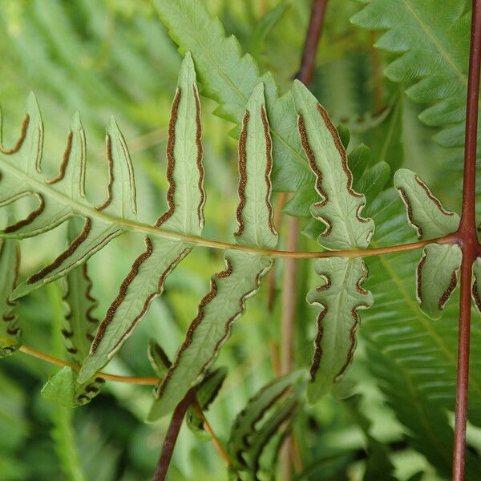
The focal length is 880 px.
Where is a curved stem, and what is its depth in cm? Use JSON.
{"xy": [78, 367], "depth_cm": 29.1}
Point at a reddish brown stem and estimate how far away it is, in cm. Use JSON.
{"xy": [173, 434], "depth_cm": 29.6}
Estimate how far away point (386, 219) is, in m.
0.302
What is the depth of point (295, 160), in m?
0.289
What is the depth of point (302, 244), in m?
0.380
